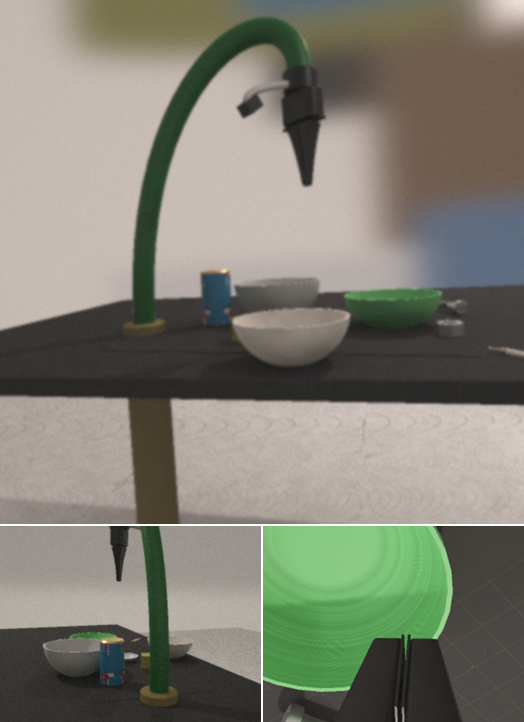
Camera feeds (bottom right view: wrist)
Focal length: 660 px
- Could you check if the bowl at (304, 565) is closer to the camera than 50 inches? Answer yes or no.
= Yes.
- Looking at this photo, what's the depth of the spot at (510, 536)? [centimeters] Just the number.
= 45.3
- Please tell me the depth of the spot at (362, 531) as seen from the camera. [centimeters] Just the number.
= 45.6
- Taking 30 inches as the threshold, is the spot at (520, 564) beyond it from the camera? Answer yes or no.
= No.
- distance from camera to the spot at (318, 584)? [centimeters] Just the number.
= 48.7
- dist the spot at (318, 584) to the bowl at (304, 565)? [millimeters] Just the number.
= 18
